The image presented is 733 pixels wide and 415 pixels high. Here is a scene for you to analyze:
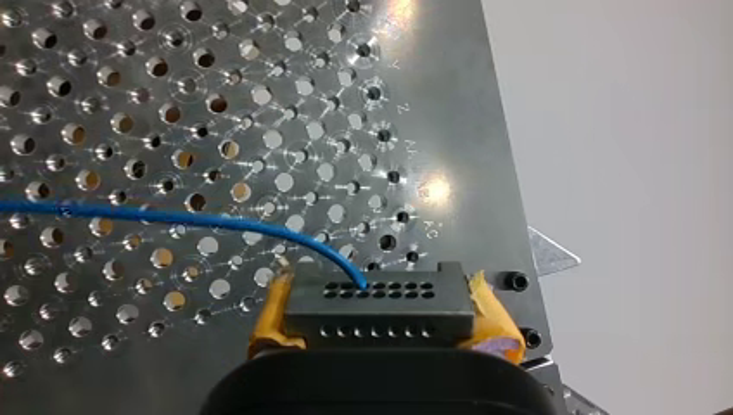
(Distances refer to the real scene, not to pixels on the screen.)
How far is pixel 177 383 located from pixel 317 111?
138 mm

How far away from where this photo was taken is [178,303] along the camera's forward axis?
0.232m

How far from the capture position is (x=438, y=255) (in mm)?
254

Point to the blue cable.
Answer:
(173, 217)

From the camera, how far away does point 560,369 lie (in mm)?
297

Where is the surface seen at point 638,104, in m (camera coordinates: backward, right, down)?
(-0.284, 0.146, -0.064)

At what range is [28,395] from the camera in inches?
8.77

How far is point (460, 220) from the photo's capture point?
0.255 meters

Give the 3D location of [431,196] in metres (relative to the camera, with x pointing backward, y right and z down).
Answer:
(-0.252, 0.030, -0.013)

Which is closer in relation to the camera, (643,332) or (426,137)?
(426,137)

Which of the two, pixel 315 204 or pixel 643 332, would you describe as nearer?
pixel 315 204

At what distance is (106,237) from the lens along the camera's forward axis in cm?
22.5

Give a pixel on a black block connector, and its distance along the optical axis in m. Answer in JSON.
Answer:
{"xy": [381, 300], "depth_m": 0.110}

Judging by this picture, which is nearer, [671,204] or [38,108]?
[38,108]

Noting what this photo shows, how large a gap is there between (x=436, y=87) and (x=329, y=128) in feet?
0.182

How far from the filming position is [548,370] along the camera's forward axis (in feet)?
0.878

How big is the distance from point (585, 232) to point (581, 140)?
50 mm

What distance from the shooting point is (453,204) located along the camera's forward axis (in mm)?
254

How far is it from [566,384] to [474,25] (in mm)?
204
